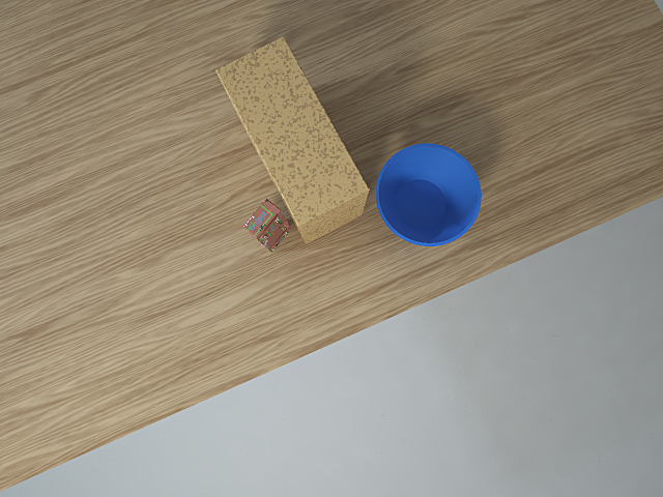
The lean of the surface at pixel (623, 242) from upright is 90 deg.
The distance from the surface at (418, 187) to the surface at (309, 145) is 14.3 centimeters.
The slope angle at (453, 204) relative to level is 61 deg.
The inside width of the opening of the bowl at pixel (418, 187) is 9.3 centimeters.
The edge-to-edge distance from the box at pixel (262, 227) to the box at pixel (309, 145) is 0.6 centimeters.
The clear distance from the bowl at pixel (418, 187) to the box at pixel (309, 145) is 1.1 centimeters.
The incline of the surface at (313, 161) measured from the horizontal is 0 deg.
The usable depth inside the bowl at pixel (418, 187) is 3.9 centimeters.
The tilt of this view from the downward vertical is 8 deg.
